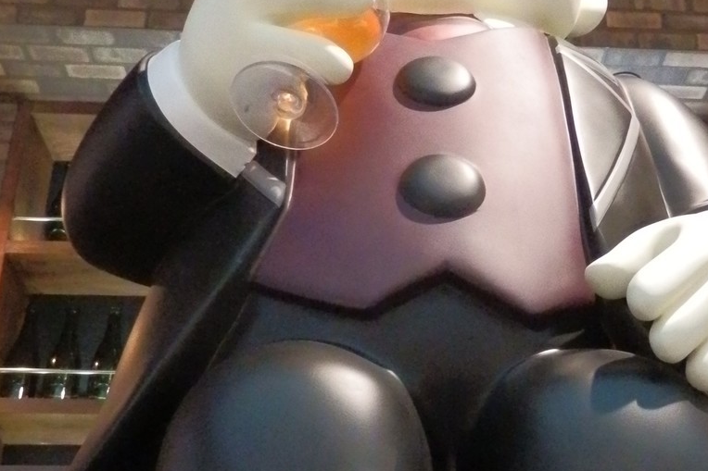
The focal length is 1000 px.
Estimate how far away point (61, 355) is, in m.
2.53
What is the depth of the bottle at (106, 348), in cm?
257.4
